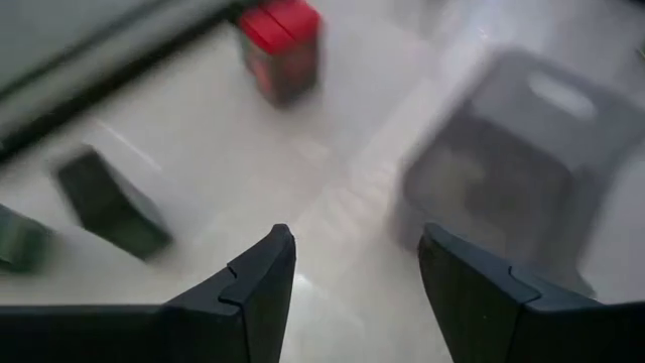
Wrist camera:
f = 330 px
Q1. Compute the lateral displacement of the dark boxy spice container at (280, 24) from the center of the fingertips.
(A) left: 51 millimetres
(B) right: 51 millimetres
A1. A

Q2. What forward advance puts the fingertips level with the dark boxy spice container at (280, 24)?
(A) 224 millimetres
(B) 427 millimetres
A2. A

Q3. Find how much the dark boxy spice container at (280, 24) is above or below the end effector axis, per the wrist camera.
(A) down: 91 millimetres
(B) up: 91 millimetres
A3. B

